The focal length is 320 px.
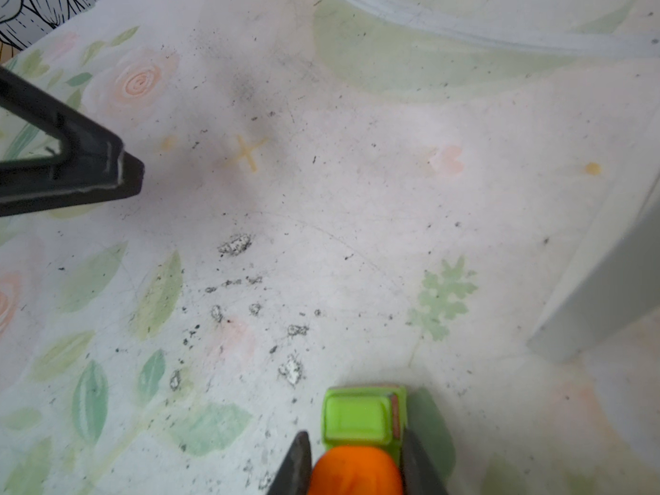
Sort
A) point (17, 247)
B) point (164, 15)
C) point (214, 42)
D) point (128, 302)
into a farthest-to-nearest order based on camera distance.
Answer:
point (164, 15) > point (214, 42) > point (17, 247) > point (128, 302)

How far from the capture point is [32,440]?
0.158 metres

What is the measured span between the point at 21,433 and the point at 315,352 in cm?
15.0

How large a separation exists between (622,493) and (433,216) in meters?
0.108

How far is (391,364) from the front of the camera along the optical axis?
121mm

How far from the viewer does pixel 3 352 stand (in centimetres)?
18.8

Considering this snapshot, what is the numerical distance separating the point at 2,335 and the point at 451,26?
12.16 inches

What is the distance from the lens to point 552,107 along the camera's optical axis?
0.148 meters

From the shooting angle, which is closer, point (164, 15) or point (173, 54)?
point (173, 54)

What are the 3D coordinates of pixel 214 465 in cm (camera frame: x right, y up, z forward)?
(-4.5, -8.1, 12.5)

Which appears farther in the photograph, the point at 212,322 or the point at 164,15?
the point at 164,15

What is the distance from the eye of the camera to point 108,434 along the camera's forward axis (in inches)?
5.76

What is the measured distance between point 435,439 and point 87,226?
22.7cm

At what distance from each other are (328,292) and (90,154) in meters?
0.094

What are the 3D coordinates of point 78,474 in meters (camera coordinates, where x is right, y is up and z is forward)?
(-0.108, -0.092, 0.142)

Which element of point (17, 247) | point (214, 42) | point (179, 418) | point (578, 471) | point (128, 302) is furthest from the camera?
point (214, 42)

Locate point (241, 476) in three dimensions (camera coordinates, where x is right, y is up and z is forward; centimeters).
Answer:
(-3.3, -8.2, 12.1)

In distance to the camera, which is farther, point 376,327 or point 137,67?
point 137,67

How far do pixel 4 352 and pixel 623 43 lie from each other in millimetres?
357

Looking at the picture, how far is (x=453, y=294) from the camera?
0.409 feet

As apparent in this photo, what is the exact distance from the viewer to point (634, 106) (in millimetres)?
136

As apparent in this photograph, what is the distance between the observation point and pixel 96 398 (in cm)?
15.6

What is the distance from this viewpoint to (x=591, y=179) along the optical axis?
12.8 centimetres
